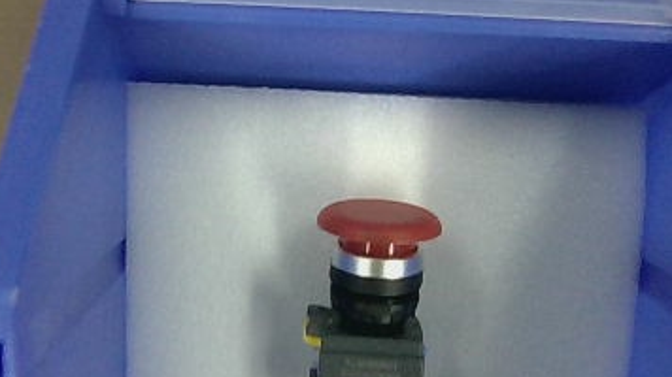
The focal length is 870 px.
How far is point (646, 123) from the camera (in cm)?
29.4
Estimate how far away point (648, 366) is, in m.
0.292
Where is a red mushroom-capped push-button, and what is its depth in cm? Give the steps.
Location: (376, 229)
Endpoints: (323, 228), (440, 228)
Size in pixels = 440 - 323 = 117 px
True size: about 3.6 cm
Depth = focal length * true size / size in pixels = 870 * 3.6 / 117 = 26.8 cm
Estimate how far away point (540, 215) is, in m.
0.297
